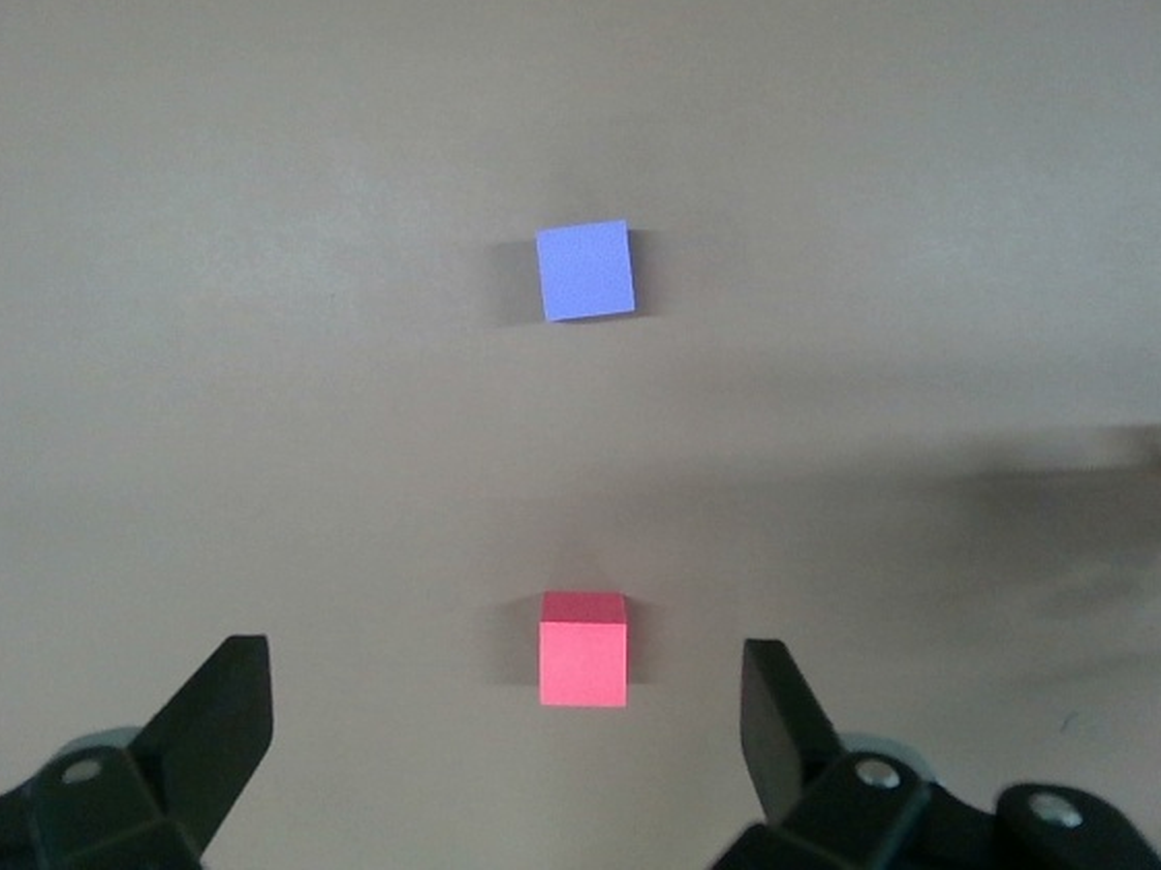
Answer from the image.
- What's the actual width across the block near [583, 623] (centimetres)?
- Around 5.9 cm.
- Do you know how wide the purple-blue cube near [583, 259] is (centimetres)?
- Around 5.9 cm.
